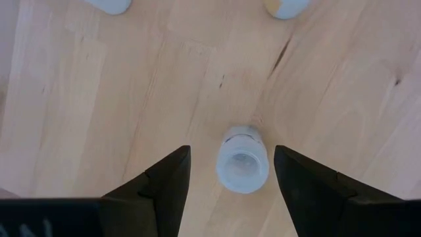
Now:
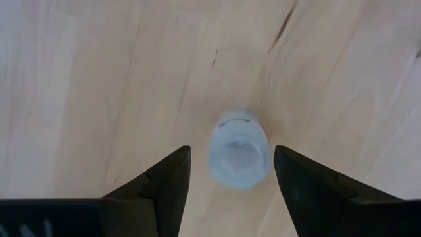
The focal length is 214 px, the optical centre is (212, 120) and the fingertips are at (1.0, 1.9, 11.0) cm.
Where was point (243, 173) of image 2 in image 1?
[246, 181]
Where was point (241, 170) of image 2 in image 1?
[244, 178]
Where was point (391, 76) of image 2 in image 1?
[375, 99]
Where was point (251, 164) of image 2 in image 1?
[253, 173]
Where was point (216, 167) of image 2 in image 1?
[223, 175]
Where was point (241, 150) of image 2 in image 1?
[244, 162]
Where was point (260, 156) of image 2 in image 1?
[260, 166]
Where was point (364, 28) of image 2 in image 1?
[351, 59]
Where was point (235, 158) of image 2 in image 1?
[240, 168]
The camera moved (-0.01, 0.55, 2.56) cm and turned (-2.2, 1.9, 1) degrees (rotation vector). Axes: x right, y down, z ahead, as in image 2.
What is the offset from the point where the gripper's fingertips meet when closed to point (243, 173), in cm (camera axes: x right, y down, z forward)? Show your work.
In image 1: (246, 181)
Lens distortion: small
Corrected for the turn = (246, 181) rotated by (2.2, -1.9, -1) degrees = (239, 171)
Disparity in x = 239 - 243 = -4 px, too small to triangulate
Depth by eye ~ 10.8 cm
Right of the camera = (x - centre x) * depth / focal length = (243 - 212) * 10.8 / 214 = 1.6 cm
Down from the camera = (y - centre y) * depth / focal length = (173 - 120) * 10.8 / 214 = 2.7 cm
Offset = (right, down, depth) - fingertips = (1.6, 2.7, 10.8) - (1.0, 1.9, 11.0) = (0.6, 0.8, -0.2) cm
Between the fingers? yes
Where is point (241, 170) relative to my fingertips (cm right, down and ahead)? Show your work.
In image 1: (244, 178)
Lens distortion: small
Corrected for the turn = (244, 178) rotated by (2.2, -1.9, -1) degrees = (237, 169)
Disparity in x = 237 - 241 = -4 px, too small to triangulate
Depth by eye ~ 10.8 cm
Right of the camera = (x - centre x) * depth / focal length = (241 - 212) * 10.8 / 214 = 1.5 cm
Down from the camera = (y - centre y) * depth / focal length = (170 - 120) * 10.8 / 214 = 2.5 cm
Offset = (right, down, depth) - fingertips = (1.5, 2.5, 10.8) - (1.0, 1.9, 11.0) = (0.5, 0.6, -0.2) cm
Between the fingers? yes
